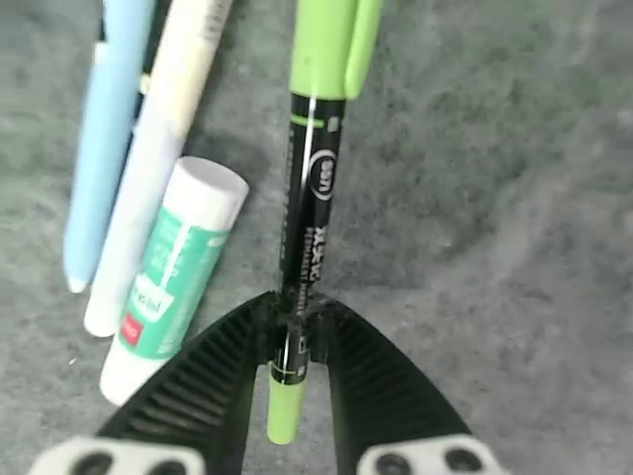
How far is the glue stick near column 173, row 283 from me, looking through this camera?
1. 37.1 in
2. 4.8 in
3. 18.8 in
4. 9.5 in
2
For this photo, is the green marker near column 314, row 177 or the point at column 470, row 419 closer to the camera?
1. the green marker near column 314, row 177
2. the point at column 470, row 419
1
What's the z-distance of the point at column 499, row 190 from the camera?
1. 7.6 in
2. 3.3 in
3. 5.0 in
3
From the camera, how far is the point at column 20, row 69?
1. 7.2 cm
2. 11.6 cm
2
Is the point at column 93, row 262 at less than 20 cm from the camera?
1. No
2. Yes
2
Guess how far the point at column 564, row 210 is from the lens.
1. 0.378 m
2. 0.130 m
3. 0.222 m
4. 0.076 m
2
